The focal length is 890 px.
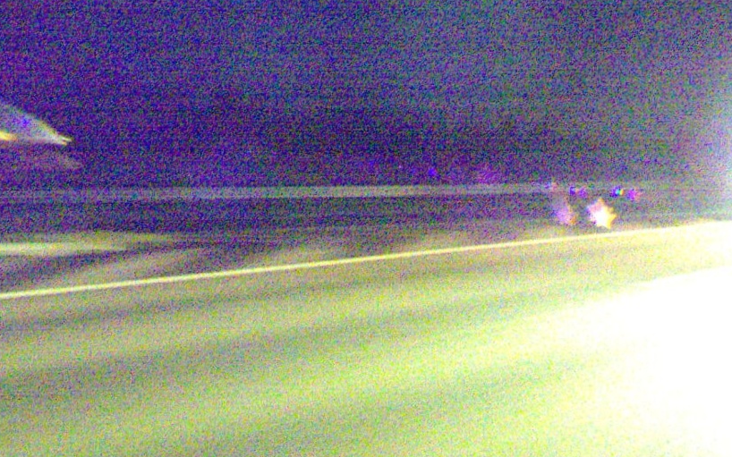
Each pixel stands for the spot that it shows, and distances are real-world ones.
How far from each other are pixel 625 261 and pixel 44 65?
17.8 m

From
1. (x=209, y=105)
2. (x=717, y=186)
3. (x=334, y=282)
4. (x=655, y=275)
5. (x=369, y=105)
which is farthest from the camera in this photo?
(x=369, y=105)

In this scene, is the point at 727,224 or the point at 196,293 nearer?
the point at 196,293

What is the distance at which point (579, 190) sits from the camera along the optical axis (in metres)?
34.3

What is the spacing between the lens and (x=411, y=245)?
15.1 m

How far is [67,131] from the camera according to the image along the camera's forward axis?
2434 cm

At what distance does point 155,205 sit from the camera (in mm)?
24786

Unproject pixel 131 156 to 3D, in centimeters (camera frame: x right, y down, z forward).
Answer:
(-705, -208, 2606)

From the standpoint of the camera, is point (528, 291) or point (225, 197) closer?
point (528, 291)

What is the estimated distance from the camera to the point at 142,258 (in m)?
12.9

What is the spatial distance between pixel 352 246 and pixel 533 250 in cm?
289

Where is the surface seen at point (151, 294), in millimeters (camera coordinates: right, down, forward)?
(-2339, 695, 9601)

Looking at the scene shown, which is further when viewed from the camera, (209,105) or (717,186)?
(209,105)

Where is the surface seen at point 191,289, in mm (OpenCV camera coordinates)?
(-1969, 659, 9989)

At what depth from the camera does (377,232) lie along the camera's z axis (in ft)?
57.5

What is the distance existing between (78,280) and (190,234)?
5.96 metres

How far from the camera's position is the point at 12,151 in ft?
81.5

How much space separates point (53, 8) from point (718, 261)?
2026 centimetres

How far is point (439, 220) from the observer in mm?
21475

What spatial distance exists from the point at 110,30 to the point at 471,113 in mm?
52981

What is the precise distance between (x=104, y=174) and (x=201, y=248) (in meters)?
12.1

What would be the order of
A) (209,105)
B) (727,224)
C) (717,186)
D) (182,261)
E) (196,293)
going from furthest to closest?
(209,105) → (717,186) → (727,224) → (182,261) → (196,293)

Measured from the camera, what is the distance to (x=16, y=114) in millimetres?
26191
